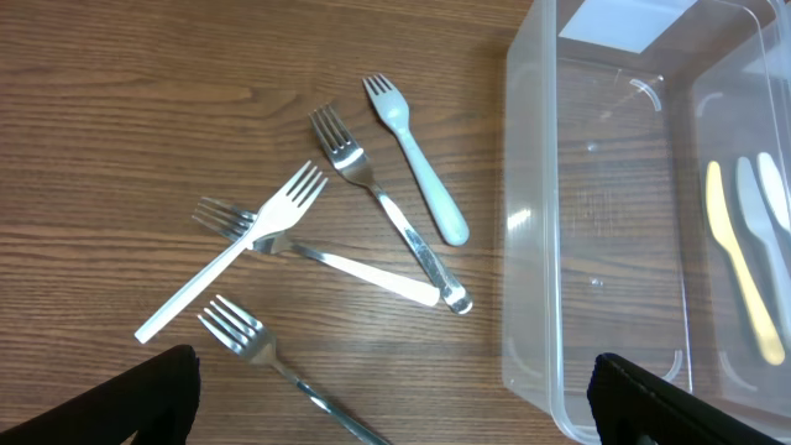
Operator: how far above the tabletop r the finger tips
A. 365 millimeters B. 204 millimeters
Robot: B
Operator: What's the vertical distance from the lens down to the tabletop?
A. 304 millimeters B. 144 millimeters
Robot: A
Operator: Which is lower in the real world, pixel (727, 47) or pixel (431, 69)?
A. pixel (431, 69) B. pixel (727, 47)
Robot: A
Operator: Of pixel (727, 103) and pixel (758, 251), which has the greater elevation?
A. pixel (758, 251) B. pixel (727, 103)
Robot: B
